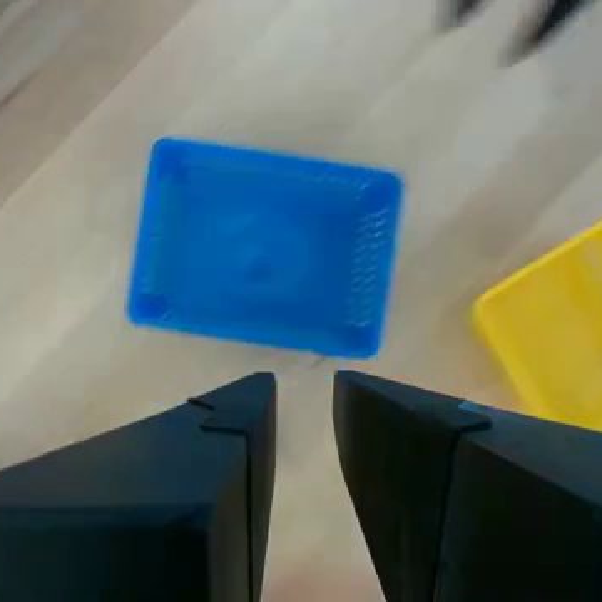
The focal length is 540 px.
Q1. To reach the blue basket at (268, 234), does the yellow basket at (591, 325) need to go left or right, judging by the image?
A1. left

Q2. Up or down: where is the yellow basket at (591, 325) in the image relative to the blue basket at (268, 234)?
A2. down

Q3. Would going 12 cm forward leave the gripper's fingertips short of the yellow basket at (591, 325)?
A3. yes

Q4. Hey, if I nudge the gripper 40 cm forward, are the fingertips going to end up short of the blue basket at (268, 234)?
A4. no

